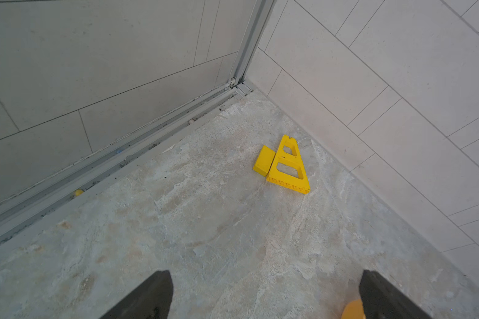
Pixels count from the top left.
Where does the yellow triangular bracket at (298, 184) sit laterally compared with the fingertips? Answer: right by 0.063 m
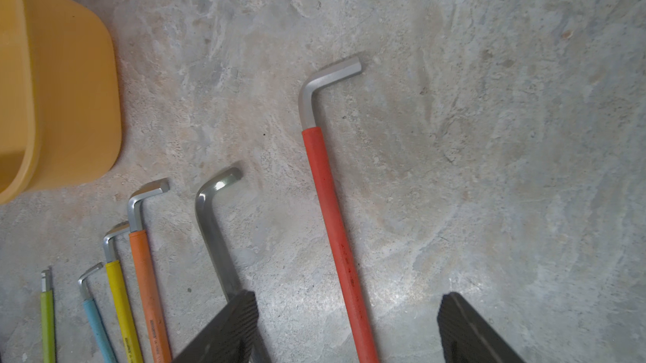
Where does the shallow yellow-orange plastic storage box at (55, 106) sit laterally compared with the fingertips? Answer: left by 0.195 m
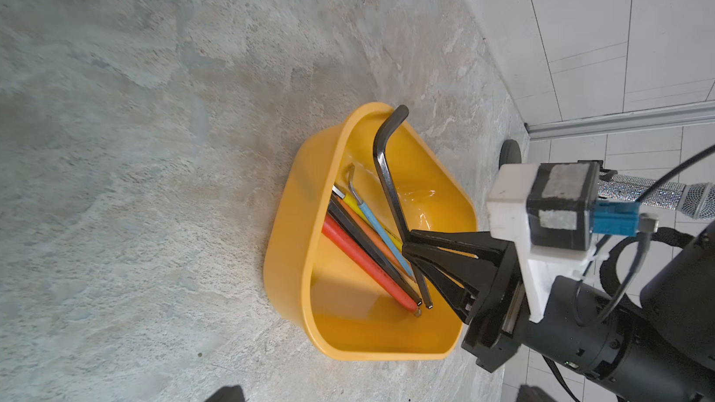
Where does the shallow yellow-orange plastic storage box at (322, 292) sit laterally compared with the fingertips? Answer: left by 0.050 m
